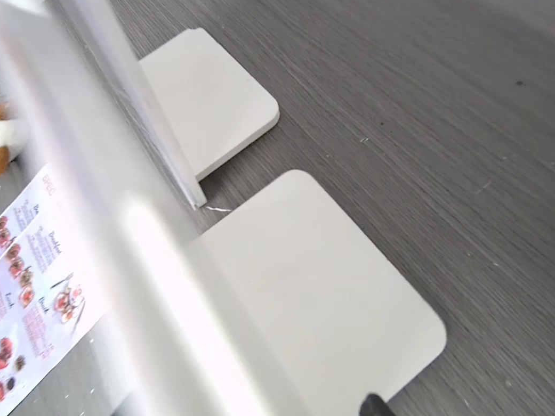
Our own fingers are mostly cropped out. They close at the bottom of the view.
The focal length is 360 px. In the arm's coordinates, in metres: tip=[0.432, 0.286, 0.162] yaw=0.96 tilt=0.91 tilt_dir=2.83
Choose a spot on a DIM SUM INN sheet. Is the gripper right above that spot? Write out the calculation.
DIM SUM INN sheet: at (7, 326)
Where the gripper would land: (347, 385)
Offset right in the image ≈ -0.310 m
Offset up in the image ≈ 0.040 m
Image right, in the arm's axes = (cos(yaw), sin(yaw)) = (cos(0.96), sin(0.96)) = (0.574, 0.819)
Image up, in the arm's axes = (-sin(yaw), cos(yaw)) = (-0.819, 0.574)
Move = offset right * image right + offset up * image up = -0.310 * (0.574, 0.819) + 0.040 * (-0.819, 0.574) = (-0.211, -0.231) m
Target = tip + move = (0.432, 0.286) + (-0.211, -0.231) = (0.221, 0.055) m
Length of the move = sqrt((-0.211)^2 + (-0.231)^2) = 0.313 m
Lined up (within 0.02 m)? 0.313 >= 0.02, so no
